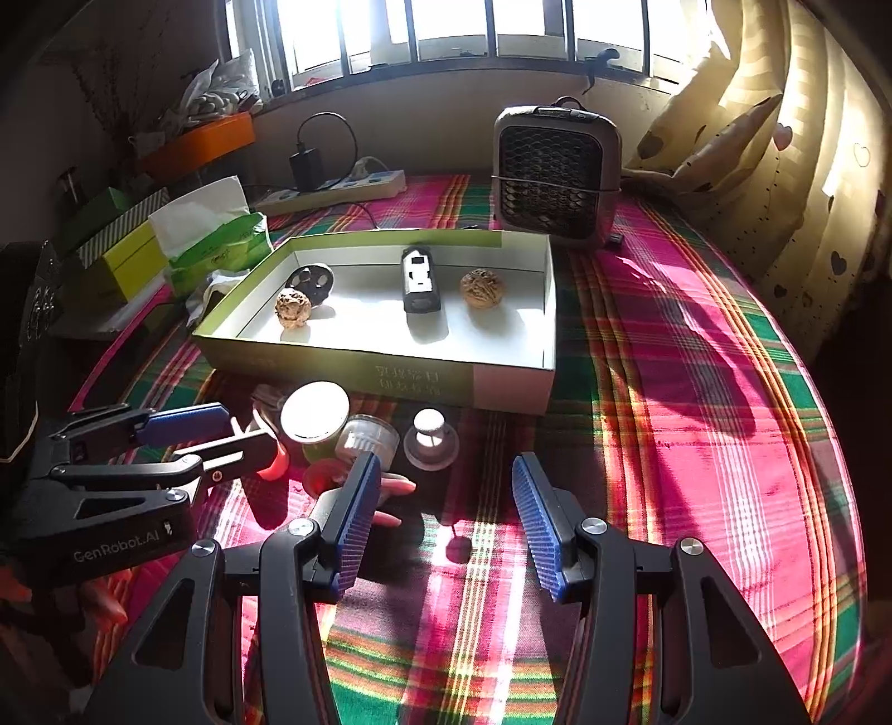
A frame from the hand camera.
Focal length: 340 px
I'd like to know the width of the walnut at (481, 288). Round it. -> It's about 0.03 m across.
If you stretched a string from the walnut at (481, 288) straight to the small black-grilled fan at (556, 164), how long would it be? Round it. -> Roughly 0.14 m in a straight line.
